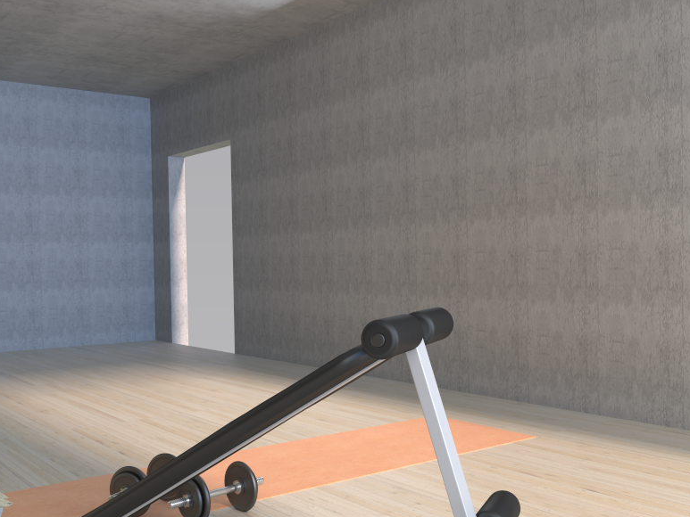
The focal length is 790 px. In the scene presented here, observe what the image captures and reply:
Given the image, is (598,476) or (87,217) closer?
(598,476)

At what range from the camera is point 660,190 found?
3976 mm

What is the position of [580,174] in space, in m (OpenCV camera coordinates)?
(1.31, -0.47, 4.37)

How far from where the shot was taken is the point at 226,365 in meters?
6.72

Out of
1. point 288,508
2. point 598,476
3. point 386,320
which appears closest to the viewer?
point 386,320

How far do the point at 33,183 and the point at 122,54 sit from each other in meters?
1.98

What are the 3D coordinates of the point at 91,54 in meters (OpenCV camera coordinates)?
(-2.28, -1.83, 7.27)

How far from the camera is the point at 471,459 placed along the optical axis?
339 cm

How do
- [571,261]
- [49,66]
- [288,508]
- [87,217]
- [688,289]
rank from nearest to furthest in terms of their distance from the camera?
[288,508], [688,289], [571,261], [49,66], [87,217]

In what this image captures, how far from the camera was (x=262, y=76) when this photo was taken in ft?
23.4

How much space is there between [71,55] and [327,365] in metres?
6.45

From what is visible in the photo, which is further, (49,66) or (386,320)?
(49,66)

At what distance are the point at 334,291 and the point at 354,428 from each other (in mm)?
2296

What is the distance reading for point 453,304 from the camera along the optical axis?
17.0ft

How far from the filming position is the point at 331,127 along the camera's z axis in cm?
630

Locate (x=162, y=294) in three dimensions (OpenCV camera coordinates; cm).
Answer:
(-204, 41, 897)

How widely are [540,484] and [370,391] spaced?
2316mm

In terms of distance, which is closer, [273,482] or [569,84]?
[273,482]

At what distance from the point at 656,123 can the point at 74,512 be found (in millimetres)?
3222

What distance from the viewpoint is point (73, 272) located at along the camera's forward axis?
8628 millimetres

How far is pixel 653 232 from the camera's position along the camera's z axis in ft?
13.2

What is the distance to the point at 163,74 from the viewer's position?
803cm

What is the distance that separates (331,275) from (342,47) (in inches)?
70.0
